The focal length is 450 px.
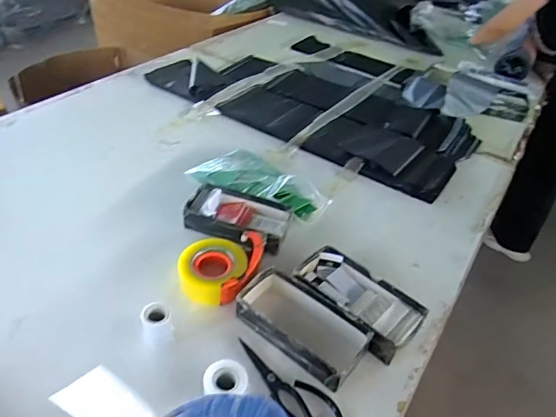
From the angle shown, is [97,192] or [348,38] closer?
[97,192]

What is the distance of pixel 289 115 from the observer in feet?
4.019

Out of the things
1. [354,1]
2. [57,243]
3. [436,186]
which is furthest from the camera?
[354,1]

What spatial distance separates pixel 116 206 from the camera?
937 millimetres

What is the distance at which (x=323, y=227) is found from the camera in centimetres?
96.5

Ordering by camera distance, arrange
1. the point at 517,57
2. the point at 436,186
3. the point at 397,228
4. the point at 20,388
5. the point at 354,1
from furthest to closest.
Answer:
1. the point at 354,1
2. the point at 517,57
3. the point at 436,186
4. the point at 397,228
5. the point at 20,388

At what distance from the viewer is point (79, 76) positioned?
1.938 m

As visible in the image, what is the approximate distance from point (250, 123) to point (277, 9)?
0.763 m

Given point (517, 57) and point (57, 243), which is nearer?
point (57, 243)

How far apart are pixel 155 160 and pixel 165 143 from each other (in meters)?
0.068

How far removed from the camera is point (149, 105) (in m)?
1.216

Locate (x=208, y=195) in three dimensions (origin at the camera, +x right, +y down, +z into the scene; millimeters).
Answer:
(-143, -26, 918)

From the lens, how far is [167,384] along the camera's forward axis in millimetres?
646

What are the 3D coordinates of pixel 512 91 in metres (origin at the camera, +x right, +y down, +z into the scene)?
(0.662, -0.331, 1.289)

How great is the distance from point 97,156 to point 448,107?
966 mm

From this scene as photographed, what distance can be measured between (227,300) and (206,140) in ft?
1.644

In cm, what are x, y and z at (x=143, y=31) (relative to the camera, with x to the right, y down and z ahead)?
(-57.4, -75.7, 188.9)

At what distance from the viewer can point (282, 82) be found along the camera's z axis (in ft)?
4.354

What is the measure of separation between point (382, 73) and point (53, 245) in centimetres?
113.3

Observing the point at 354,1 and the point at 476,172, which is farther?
the point at 354,1

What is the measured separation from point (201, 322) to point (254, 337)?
9.3 centimetres

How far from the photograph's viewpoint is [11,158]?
1.047m

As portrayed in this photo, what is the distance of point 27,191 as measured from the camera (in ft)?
3.255
